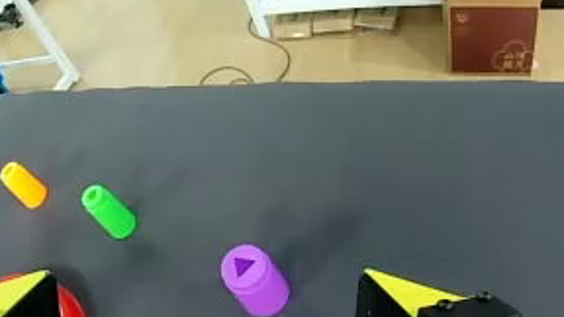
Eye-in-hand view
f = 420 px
From this photo, how wide is the purple cylinder?
A) 0.02 m B) 0.03 m
B)
